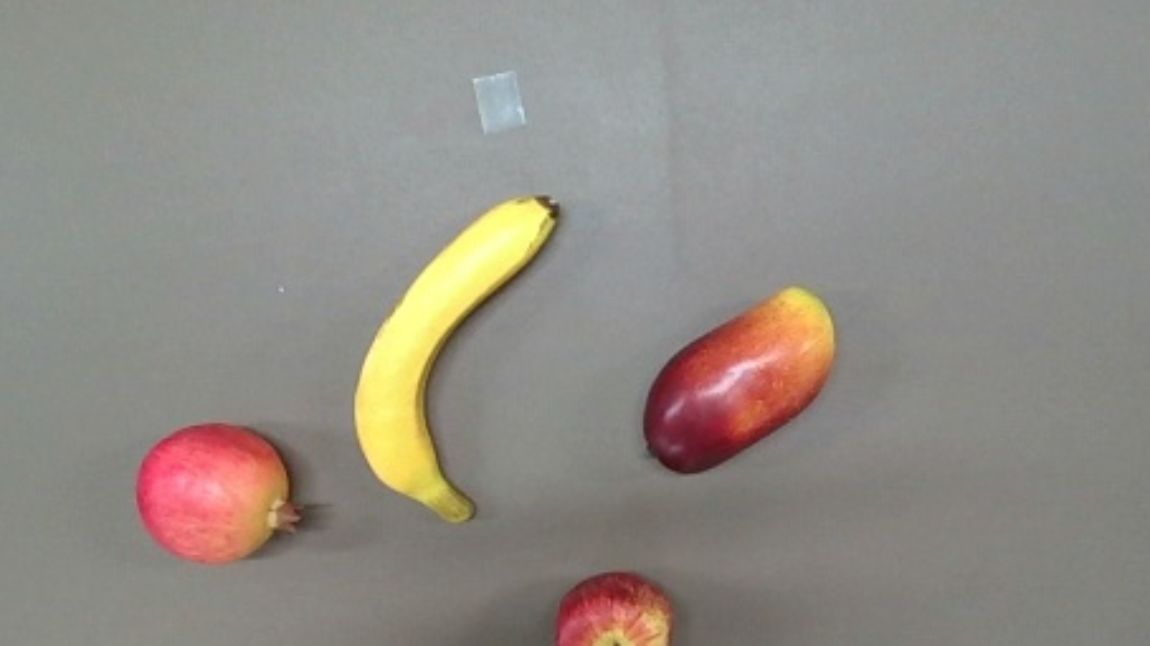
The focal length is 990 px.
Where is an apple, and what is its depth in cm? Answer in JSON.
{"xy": [611, 639], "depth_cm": 52.8}
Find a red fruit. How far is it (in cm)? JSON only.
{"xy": [211, 487], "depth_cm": 51.6}
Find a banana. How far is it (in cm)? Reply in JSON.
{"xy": [510, 234], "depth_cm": 52.1}
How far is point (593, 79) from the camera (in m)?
0.537
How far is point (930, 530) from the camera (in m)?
0.578
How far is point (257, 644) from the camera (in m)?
0.596
